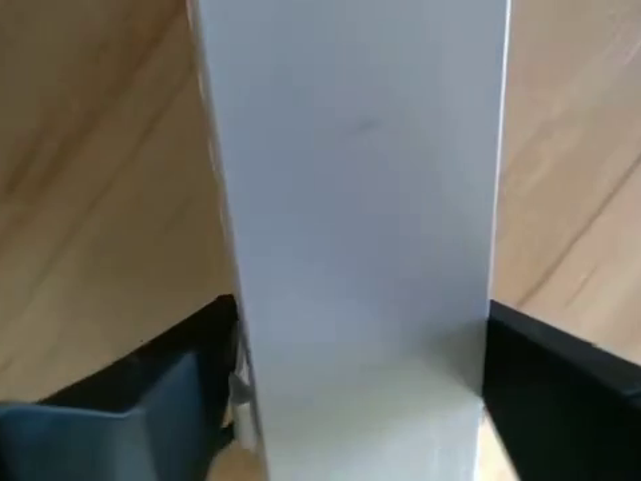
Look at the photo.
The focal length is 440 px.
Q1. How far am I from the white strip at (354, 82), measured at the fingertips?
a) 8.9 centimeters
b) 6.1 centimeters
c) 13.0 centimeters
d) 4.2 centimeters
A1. b

